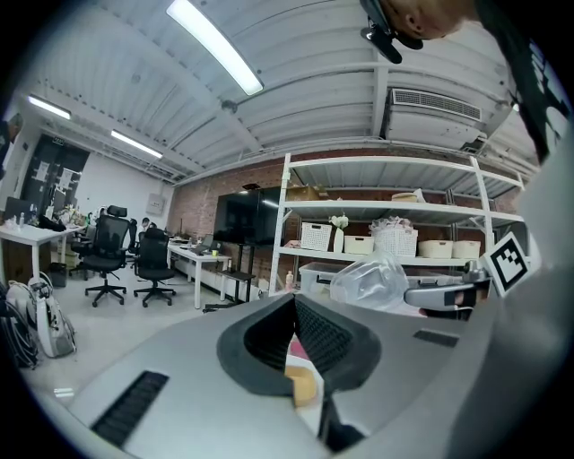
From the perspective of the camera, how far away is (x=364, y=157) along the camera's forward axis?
103.5cm

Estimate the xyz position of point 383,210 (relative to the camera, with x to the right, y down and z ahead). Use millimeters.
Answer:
(798, -163, 1030)

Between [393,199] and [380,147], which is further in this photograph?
[380,147]

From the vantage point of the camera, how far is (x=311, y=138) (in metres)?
2.120

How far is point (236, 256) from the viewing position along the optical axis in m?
2.117

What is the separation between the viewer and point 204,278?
236.1 cm

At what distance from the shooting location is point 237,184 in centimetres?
246.4

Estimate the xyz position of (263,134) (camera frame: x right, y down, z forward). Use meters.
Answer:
(-0.488, -1.701, 2.104)

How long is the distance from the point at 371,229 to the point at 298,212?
746 mm

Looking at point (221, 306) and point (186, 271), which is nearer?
point (221, 306)

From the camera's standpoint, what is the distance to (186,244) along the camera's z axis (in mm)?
2384

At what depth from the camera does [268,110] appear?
160.4 centimetres

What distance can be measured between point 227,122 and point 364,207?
7.306 ft

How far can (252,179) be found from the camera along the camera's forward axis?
2337 millimetres

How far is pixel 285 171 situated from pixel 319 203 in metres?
0.500

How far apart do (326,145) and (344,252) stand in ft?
5.379

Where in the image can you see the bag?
(369, 281)

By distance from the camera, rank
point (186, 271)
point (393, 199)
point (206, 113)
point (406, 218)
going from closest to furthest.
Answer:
point (393, 199) < point (406, 218) < point (206, 113) < point (186, 271)
